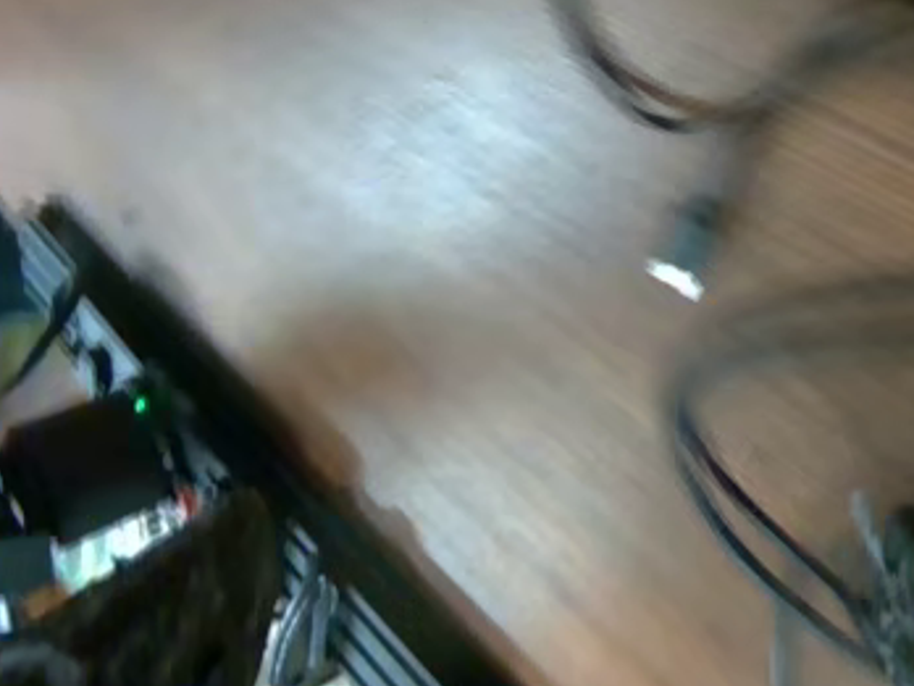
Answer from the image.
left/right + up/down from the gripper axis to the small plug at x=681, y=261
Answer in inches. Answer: right by 1.0in and down by 1.1in
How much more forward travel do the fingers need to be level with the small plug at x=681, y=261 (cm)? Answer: 12.6cm
